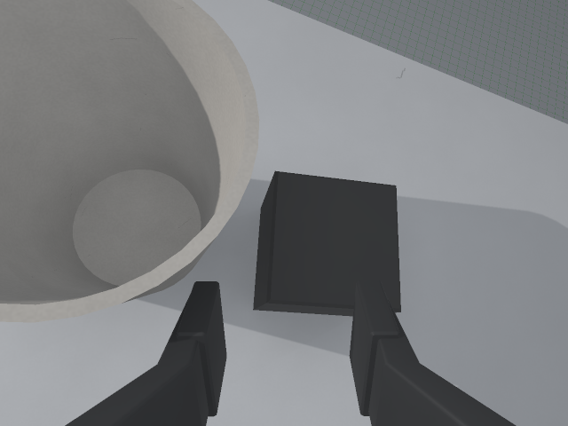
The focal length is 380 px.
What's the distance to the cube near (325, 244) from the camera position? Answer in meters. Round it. 0.13 metres
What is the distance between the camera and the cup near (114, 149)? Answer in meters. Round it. 0.15 metres
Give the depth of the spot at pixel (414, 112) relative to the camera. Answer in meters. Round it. 0.21 metres
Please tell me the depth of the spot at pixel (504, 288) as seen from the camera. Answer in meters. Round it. 0.19 metres
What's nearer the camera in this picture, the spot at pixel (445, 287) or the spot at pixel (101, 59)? the spot at pixel (101, 59)
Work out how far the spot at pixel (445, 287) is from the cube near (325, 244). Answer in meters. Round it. 0.08 metres
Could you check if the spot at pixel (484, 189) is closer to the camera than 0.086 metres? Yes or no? no
